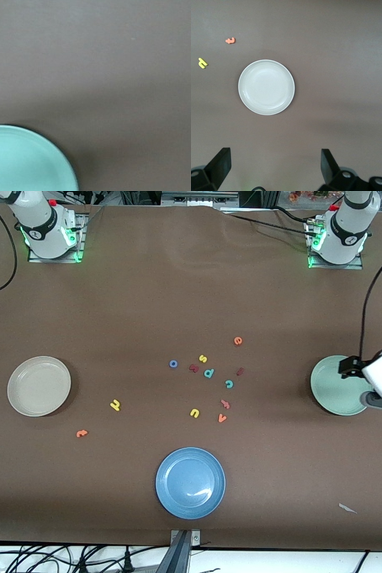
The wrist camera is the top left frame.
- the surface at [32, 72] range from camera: 42.2 centimeters
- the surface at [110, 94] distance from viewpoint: 43.8 centimeters
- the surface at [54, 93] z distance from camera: 42.9 centimeters
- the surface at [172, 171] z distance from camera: 46.2 centimeters
